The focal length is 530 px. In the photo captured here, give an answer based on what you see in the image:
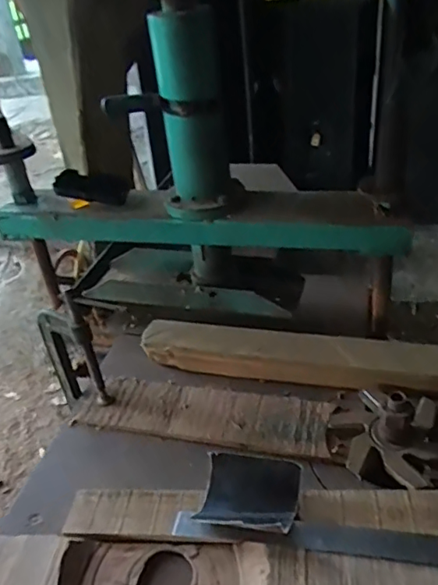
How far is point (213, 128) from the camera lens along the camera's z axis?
2.374 ft

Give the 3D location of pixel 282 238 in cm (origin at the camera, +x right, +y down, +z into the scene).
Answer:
(8.8, -7.5, 73.6)

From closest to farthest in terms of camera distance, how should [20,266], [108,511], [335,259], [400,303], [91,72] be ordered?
[108,511], [91,72], [335,259], [400,303], [20,266]

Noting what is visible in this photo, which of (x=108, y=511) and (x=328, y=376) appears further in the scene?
(x=328, y=376)

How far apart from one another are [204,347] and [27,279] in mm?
1677

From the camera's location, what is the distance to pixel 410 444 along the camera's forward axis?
2.020 ft

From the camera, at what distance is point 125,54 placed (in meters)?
0.924

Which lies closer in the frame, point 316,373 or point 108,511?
point 108,511

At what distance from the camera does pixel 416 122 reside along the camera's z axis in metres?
1.795

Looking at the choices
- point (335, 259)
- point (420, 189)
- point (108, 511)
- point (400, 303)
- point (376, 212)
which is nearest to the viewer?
point (108, 511)

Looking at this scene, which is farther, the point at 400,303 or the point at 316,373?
the point at 400,303

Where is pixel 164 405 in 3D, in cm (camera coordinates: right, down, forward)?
(-7.3, 15.3, 72.2)

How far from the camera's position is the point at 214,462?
58.0cm

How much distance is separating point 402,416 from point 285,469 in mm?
143

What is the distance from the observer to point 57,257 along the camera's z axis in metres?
1.062

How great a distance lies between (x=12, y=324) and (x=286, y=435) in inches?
71.80

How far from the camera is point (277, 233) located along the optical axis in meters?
0.732

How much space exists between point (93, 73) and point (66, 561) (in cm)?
71.3

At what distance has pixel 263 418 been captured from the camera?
0.680 meters

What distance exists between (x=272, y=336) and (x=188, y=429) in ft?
0.556

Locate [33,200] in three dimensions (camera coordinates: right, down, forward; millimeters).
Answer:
(-301, -150, 866)

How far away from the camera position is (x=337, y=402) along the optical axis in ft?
2.294

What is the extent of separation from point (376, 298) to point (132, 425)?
39.6 centimetres
